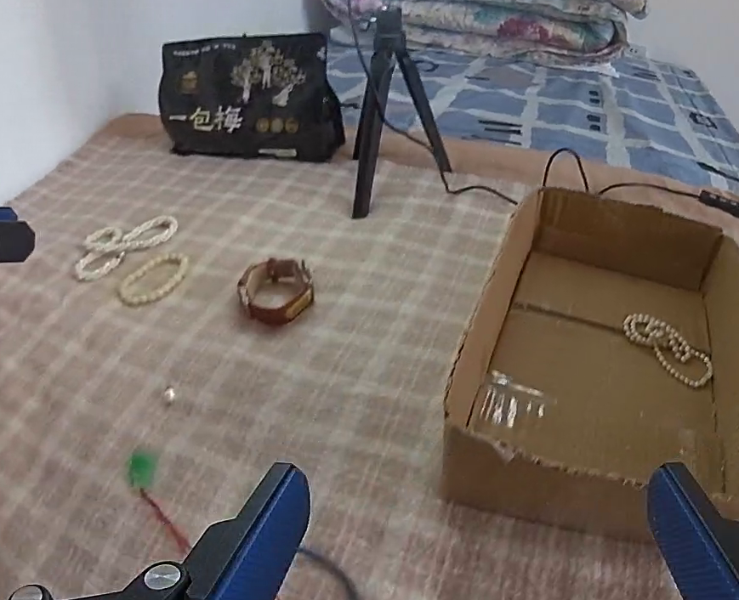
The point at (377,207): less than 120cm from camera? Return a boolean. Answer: True
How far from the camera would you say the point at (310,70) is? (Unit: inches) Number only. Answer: 21.2
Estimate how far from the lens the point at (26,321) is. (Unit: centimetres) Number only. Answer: 38.9
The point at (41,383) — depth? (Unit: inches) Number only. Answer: 13.2
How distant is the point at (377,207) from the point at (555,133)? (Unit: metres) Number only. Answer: 0.370
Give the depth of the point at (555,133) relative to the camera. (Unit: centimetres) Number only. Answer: 70.7
